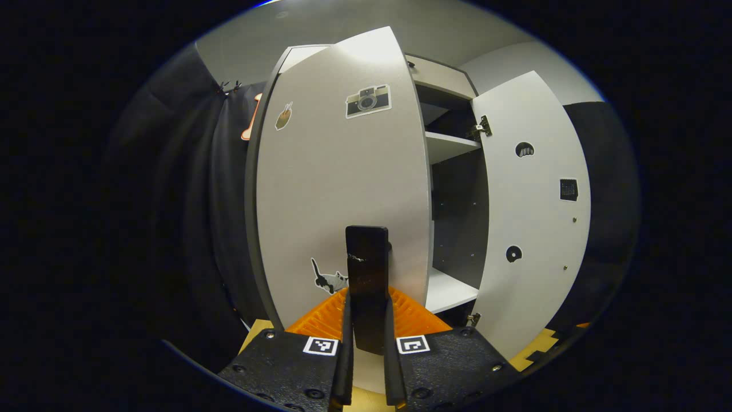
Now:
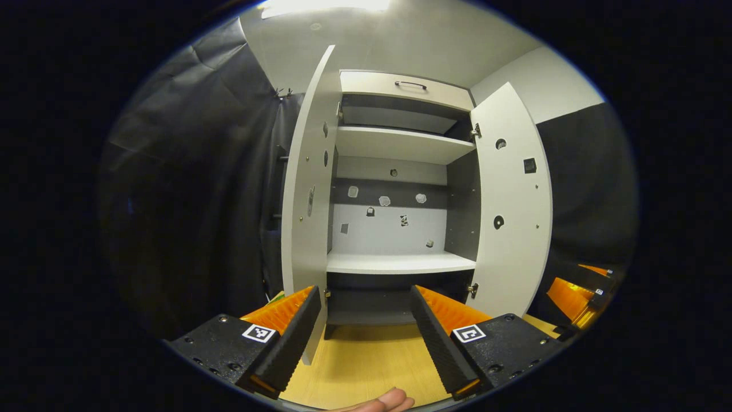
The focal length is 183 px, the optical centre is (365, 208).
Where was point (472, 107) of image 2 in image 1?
[474, 95]
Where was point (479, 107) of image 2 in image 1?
[486, 96]
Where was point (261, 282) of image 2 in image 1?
[231, 311]
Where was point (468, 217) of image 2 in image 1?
[465, 236]
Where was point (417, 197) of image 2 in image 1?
hidden
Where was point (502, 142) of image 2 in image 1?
[527, 147]
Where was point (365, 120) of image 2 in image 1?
hidden
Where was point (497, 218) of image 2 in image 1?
[512, 249]
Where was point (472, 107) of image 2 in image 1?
[473, 95]
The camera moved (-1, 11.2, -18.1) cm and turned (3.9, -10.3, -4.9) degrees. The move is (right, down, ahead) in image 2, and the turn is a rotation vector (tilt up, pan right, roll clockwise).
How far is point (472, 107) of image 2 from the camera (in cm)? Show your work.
Match in image 1: (473, 95)
Lens distortion: too large to triangulate
Depth ≈ 48.0 cm
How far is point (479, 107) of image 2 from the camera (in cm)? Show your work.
Match in image 1: (486, 96)
Lens distortion: too large to triangulate
Depth ≈ 42.4 cm
